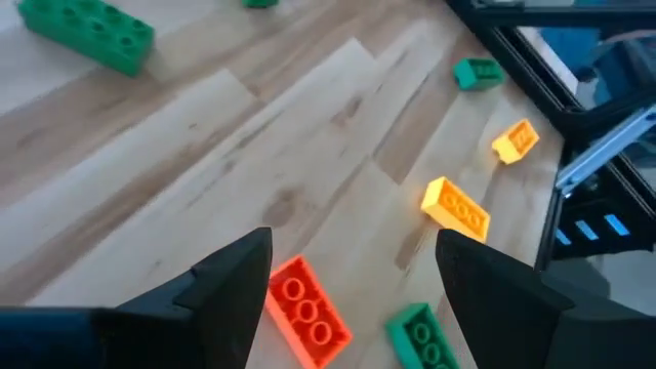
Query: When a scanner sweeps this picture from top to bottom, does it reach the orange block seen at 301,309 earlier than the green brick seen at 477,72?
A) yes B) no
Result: B
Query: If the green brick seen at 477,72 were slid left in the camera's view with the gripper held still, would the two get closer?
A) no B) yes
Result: B
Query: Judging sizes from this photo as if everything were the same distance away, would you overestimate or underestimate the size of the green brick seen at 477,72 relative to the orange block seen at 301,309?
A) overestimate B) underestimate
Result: B
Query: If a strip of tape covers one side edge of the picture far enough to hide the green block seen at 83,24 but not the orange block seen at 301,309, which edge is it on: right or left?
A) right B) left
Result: B
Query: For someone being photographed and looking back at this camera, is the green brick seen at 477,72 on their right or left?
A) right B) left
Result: B
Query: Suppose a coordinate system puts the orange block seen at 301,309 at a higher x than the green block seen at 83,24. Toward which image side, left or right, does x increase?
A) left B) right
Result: B
